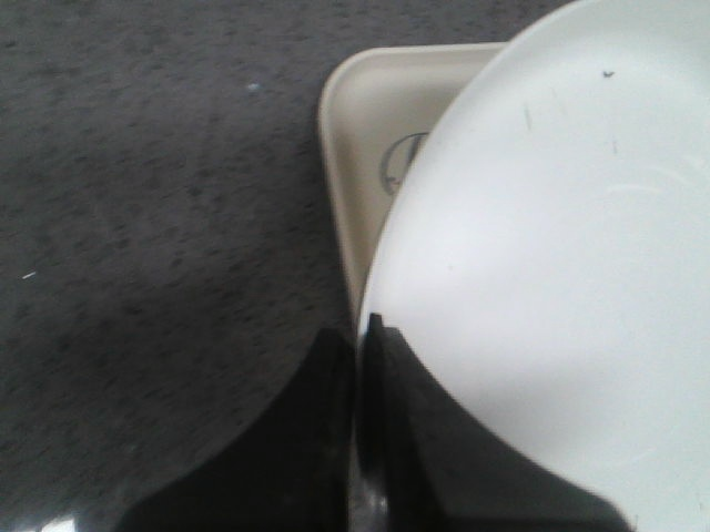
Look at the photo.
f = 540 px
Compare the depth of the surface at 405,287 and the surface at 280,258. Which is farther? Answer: The surface at 280,258 lies farther out.
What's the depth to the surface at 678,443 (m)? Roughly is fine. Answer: 0.16 m or so.
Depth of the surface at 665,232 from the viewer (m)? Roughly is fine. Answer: It's roughly 0.15 m from the lens.
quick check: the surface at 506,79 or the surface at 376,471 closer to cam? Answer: It looks like the surface at 376,471 is nearer.
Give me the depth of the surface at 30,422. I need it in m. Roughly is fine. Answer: I'd say 0.19 m.
